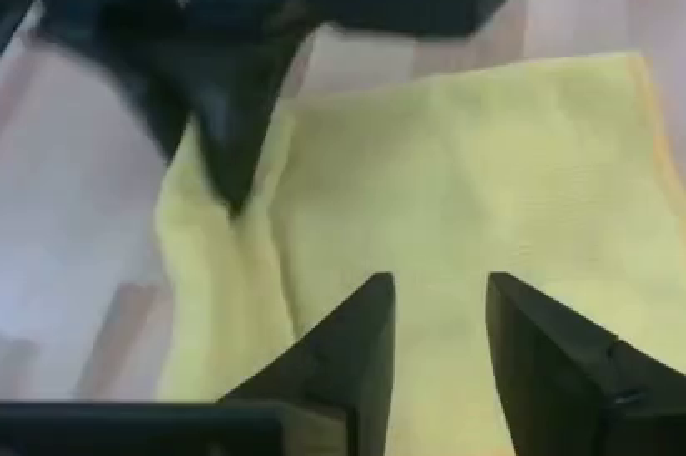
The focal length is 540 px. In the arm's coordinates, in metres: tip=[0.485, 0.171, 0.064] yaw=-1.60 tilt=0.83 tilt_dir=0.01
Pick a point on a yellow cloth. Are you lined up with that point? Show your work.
Yellow cloth: pixel (447, 178)
Going straight down, the gripper lands at: (430, 359)
Error right in the image ~ 0.008 m
Error up in the image ~ 0.065 m
Image right, in the arm's axes = (cos(yaw), sin(yaw)) = (cos(-1.60), sin(-1.60)) = (-0.029, -1.000)
Image up, in the arm's axes = (-sin(yaw), cos(yaw)) = (1.000, -0.029)
Move = error right * image right + error up * image up = 0.008 * (-0.029, -1.000) + 0.065 * (1.000, -0.029) = (0.065, -0.010) m
Target = tip + move = (0.485, 0.171) + (0.065, -0.010) = (0.550, 0.161) m
Distance to move = sqrt(0.065**2 + (-0.010)**2) = 0.066 m
Lined up (within 0.02 m)? 0.066 >= 0.02, so no
